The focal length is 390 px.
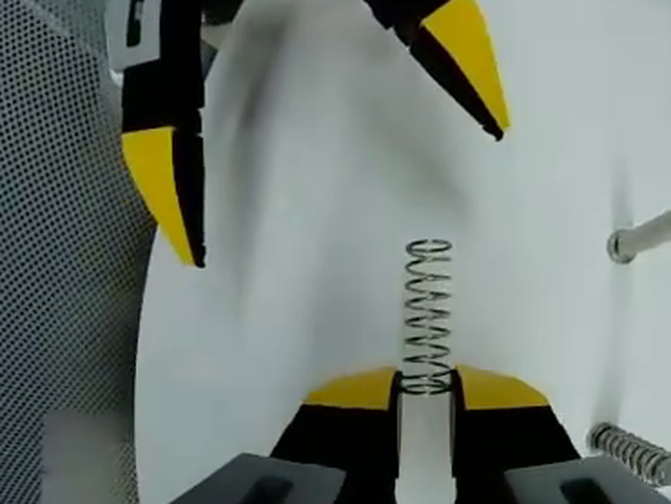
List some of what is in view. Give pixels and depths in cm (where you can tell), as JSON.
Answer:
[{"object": "upright bare metal pin", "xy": [651, 232], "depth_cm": 11.3}, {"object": "bare spring", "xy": [430, 301]}]

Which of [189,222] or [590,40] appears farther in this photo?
[590,40]

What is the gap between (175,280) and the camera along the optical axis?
0.190 m

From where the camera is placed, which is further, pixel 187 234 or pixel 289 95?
pixel 289 95

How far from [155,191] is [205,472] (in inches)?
5.53

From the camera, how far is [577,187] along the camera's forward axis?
156mm

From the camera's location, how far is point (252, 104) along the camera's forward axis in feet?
0.661

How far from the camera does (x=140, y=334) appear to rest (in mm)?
190

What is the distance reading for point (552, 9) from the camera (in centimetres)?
17.7

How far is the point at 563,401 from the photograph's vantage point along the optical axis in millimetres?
140

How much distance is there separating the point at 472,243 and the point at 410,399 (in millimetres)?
74

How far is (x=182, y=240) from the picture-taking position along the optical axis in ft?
0.412

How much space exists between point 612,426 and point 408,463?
0.308ft

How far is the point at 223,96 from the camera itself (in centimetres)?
20.7

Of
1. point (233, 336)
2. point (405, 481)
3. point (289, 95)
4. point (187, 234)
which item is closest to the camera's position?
point (187, 234)

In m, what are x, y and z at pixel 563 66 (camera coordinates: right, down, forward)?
(0.125, -0.103, 0.169)

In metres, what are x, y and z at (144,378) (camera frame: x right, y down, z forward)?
(-0.107, 0.070, 0.185)

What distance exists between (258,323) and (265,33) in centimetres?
17.2
